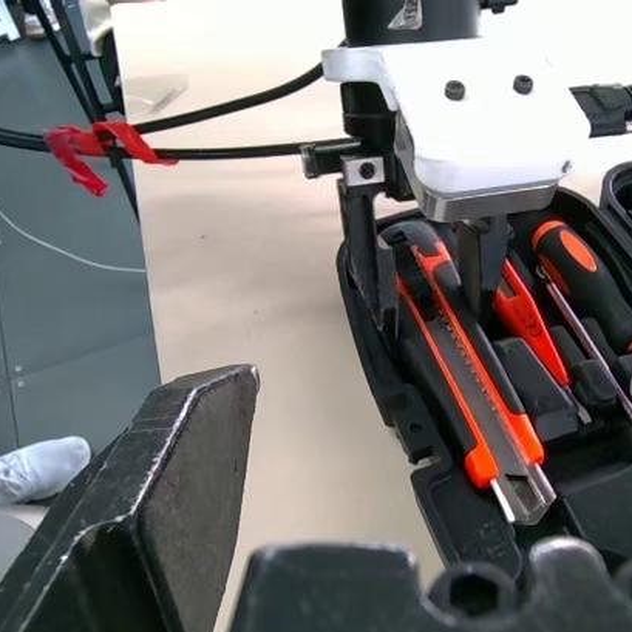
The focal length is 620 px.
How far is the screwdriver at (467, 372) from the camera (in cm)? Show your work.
True span: about 3.0 cm
Opposite edges: (430, 391), (496, 359)
Span in the image = sqrt((496 - 430)^2 + (391 - 359)^2) = 73 px
Distance = focal length * true span / span in the image = 620 * 3.0 / 73 = 25.5 cm
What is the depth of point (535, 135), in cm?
17.0
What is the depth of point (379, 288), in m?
0.25
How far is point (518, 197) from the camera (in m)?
0.18
